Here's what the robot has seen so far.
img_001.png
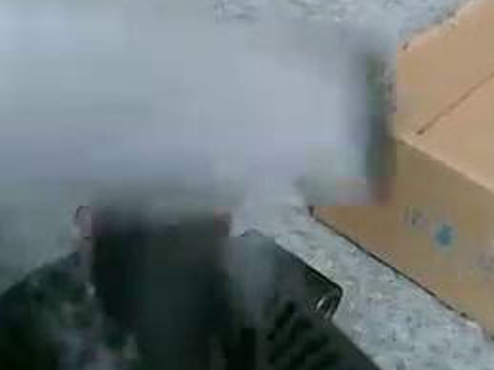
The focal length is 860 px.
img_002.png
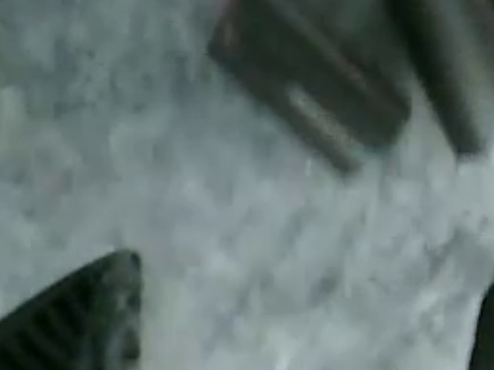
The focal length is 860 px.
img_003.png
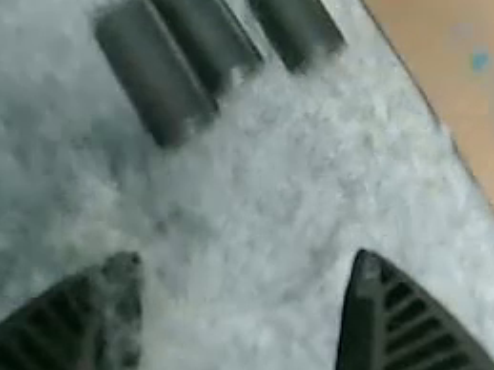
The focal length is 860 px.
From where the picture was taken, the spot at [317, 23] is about two hundred thirty-one millimetres away.
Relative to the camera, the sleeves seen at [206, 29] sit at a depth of two hundred fifteen millimetres.
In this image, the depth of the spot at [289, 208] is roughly two hundred twenty-five millimetres.
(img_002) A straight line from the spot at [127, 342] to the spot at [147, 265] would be forty-three millimetres long.
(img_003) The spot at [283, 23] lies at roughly two hundred thirty-one millimetres from the camera.
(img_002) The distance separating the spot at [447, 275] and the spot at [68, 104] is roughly seventy-eight millimetres.
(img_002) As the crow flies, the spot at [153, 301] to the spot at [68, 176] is twenty-seven millimetres.
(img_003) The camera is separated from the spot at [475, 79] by two hundred forty-one millimetres.
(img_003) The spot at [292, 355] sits two hundred eleven millimetres from the camera.
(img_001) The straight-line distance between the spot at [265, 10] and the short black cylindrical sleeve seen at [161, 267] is two hundred ninety-nine millimetres.
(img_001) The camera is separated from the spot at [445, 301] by two hundred seventy-two millimetres.
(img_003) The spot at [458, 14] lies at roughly two hundred thirty-five millimetres from the camera.
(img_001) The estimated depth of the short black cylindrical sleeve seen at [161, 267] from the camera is one hundred thirteen millimetres.
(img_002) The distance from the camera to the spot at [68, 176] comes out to one hundred fifty-two millimetres.
